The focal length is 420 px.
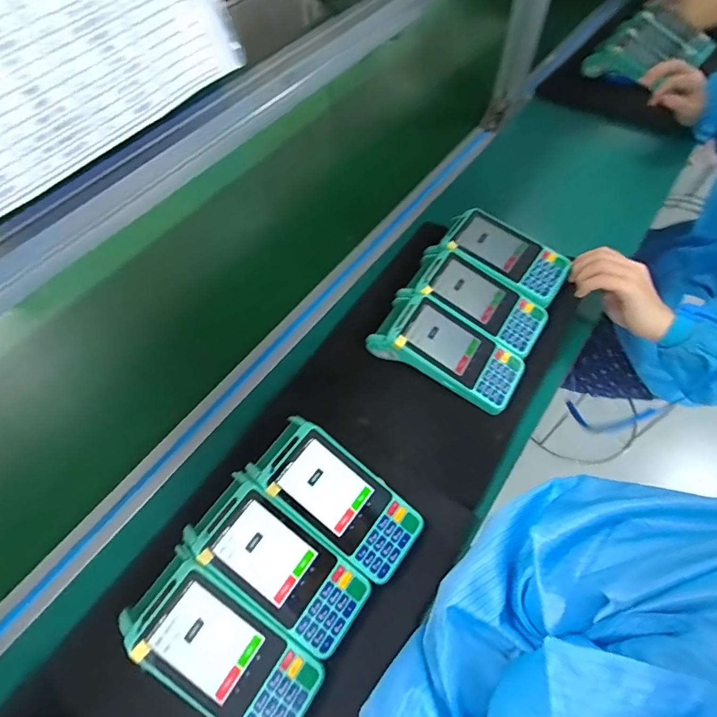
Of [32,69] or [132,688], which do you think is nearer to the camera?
[32,69]

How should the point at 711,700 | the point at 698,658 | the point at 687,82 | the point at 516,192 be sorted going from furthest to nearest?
the point at 516,192 → the point at 687,82 → the point at 698,658 → the point at 711,700

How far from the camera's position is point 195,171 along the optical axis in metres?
0.462

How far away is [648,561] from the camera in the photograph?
0.234 metres

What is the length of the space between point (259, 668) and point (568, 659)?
0.260 m

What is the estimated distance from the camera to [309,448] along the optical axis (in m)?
0.402

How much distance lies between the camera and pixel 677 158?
0.618 meters

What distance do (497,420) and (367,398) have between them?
0.473 feet

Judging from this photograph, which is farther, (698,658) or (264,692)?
(264,692)

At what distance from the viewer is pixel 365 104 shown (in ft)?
3.028

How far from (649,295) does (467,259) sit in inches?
7.80

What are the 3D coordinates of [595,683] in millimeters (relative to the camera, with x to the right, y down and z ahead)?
(96, 131, 171)

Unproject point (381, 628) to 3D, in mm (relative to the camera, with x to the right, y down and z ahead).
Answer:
(20, 235, 367)

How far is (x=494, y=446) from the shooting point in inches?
18.03

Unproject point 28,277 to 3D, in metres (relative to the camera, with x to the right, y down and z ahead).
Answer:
(-0.303, -0.074, 0.388)

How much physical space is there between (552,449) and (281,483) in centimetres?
99.4

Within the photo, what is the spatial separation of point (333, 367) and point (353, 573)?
20.9 cm

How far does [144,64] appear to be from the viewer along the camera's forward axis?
0.825 ft

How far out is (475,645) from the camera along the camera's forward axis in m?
0.325

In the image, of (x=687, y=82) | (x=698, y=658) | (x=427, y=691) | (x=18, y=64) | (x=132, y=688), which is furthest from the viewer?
(x=687, y=82)

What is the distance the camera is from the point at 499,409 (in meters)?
0.455

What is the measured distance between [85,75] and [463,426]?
42.3cm

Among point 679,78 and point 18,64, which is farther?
point 679,78
